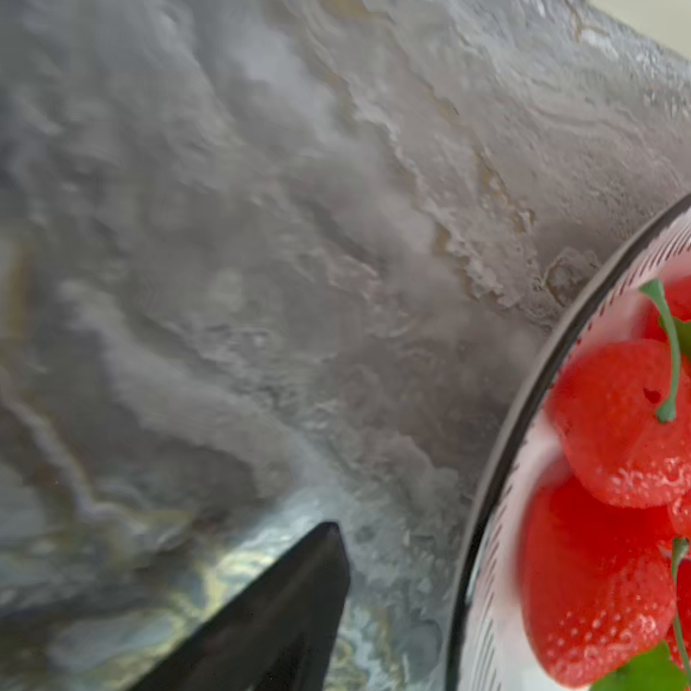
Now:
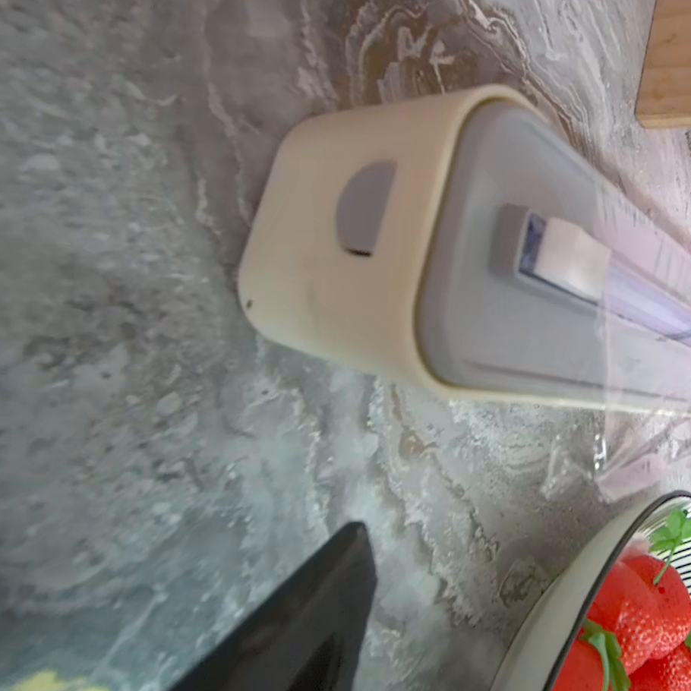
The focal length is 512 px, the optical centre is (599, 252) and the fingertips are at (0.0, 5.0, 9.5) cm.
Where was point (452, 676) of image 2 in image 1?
[481, 362]
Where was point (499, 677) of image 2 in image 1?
[529, 389]
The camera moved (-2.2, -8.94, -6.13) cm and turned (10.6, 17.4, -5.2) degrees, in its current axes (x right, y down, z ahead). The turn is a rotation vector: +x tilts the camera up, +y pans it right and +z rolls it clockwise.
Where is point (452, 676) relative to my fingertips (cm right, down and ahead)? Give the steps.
Same point in image 1: (481, 362)
Lens distortion: small, but non-square pixels can throw off triangulation
Depth: about 17.3 cm
Right of the camera: about -5.0 cm
Down from the camera: about 13.4 cm
From the fingertips = (right, down, depth) - fingertips = (-5.0, 13.4, 17.3) - (0.0, 5.0, 9.5) = (-5.0, 8.4, 7.8) cm
If I closed now, would that point be between the fingertips? no
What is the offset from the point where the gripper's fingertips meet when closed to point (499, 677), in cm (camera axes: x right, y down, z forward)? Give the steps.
Same point in image 1: (529, 389)
Lens distortion: small, but non-square pixels can throw off triangulation
Depth: about 18.1 cm
Right of the camera: about -3.6 cm
Down from the camera: about 14.1 cm
From the fingertips = (right, down, depth) - fingertips = (-3.6, 14.1, 18.1) - (0.0, 5.0, 9.5) = (-3.6, 9.1, 8.6) cm
If I closed now, would that point be between the fingertips? no
